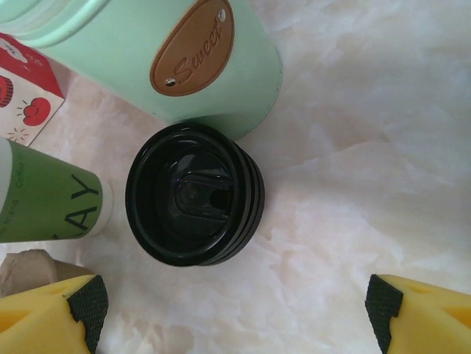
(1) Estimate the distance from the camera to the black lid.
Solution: 7.8 in
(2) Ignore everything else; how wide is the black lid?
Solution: 3.7 in
